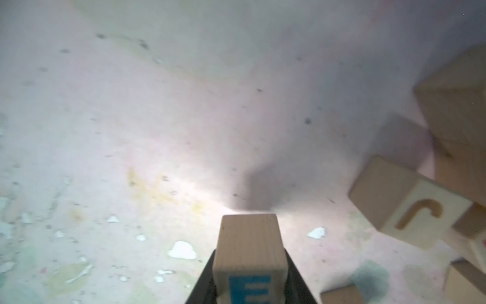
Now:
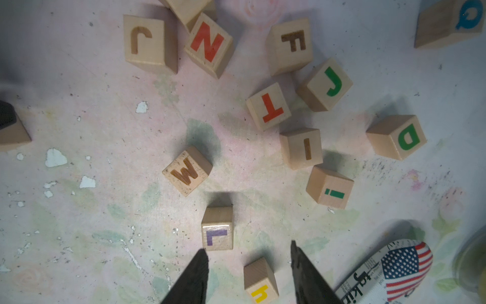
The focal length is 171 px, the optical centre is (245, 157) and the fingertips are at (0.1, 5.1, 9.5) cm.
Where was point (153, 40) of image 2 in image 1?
[438, 220]
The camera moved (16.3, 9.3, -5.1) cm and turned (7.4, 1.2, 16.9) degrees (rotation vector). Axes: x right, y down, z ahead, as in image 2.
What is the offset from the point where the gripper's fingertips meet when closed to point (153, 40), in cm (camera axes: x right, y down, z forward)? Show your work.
Same point in image 1: (438, 220)
Lens distortion: small
Without the rotation = (438, 220) rotated by (-7.4, -1.2, -16.9) degrees = (450, 184)
Disparity in x = 450 - 153 = 297 px
Pixels from centre = 450 - 245 = 205 px
Depth = (focal length * move right - pixels from centre * move ahead) / disparity = (171 * 16.3 - 205 * (-5.1)) / 297 = (2787.3 - (-1045.5)) / 297 = 3832.8 / 297 = 12.9 cm
Right of the camera ≈ -7.0 cm
Down from the camera ≈ -8.3 cm
Offset = (right, down, depth) - fingertips = (-7.0, -8.3, 12.9) - (0.1, 5.1, 9.5) = (-7.1, -13.4, 3.4) cm
Between the fingers? no
